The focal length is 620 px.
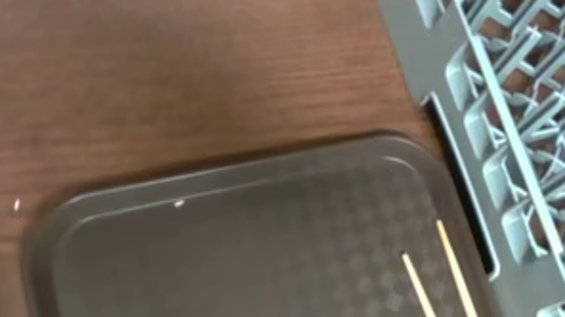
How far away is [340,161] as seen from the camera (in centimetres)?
47.4

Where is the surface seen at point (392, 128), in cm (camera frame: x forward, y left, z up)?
(49.5, -8.8, 2.4)

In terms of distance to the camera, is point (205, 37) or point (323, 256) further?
point (205, 37)

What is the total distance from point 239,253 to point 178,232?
43 millimetres

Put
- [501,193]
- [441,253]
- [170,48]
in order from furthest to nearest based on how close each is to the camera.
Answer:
1. [170,48]
2. [441,253]
3. [501,193]

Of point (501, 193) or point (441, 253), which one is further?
point (441, 253)

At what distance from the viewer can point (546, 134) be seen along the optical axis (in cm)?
49.4

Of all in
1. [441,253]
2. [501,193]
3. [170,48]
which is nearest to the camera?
[501,193]

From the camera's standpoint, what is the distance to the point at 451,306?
0.440m

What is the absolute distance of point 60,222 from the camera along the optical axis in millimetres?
433

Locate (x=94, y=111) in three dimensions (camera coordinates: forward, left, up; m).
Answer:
(0.471, 0.129, 0.031)

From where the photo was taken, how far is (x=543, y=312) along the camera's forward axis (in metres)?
0.383

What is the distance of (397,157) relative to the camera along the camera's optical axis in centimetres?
48.1

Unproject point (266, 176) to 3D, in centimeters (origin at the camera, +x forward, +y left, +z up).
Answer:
(46.4, 1.0, -1.4)

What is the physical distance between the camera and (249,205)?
1.488 feet

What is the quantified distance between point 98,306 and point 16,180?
0.333ft

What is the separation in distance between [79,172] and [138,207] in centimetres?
4.6

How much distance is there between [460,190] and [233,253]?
17.9 cm

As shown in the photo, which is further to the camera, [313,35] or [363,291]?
[313,35]

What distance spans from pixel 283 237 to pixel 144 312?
0.105m

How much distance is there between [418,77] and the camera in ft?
1.610

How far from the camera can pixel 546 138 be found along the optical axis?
496mm

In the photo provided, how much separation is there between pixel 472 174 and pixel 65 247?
0.921 feet
